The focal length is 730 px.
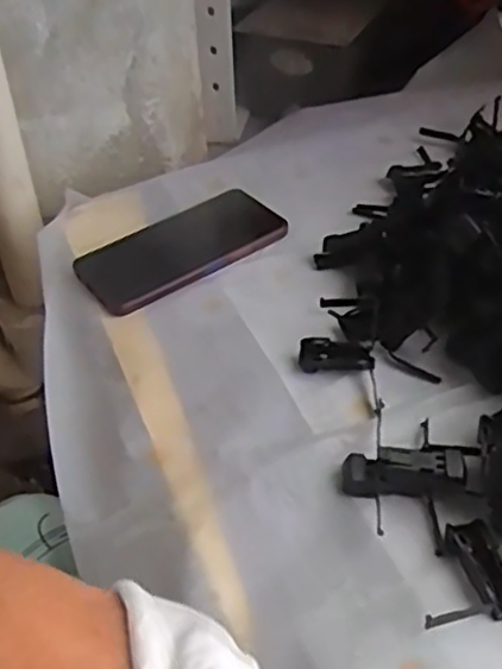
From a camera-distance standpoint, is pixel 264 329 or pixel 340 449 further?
pixel 264 329

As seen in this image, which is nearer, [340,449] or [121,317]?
[340,449]

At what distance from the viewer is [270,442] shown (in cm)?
43.2

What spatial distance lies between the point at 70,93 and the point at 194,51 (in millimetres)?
124

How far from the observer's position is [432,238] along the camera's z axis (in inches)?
20.25

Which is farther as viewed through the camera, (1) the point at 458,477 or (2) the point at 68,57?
(2) the point at 68,57

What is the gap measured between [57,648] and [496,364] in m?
0.321

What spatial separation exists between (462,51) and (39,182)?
0.480 metres

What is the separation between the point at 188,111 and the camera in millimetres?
726

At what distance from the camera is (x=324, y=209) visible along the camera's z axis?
24.71 inches

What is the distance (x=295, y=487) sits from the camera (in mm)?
412

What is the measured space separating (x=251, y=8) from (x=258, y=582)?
656 mm

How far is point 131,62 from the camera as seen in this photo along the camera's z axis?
2.200ft

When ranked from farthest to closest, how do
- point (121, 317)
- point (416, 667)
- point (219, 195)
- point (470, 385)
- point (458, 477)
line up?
point (219, 195) → point (121, 317) → point (470, 385) → point (458, 477) → point (416, 667)

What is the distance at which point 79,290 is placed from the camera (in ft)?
1.832

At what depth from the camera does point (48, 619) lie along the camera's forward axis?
0.792 ft

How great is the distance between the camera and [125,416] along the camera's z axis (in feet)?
1.526

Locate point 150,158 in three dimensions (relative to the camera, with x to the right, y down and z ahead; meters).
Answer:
(-0.104, -0.181, 0.743)

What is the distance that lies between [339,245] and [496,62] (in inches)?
15.83

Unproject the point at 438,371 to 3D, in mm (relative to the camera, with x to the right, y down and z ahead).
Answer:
(122, 23, 485)

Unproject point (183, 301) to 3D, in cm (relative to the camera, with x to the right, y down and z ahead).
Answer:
(-5.1, -2.5, 54.8)

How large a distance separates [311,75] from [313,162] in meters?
0.139

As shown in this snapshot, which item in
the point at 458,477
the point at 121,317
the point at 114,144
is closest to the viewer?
the point at 458,477
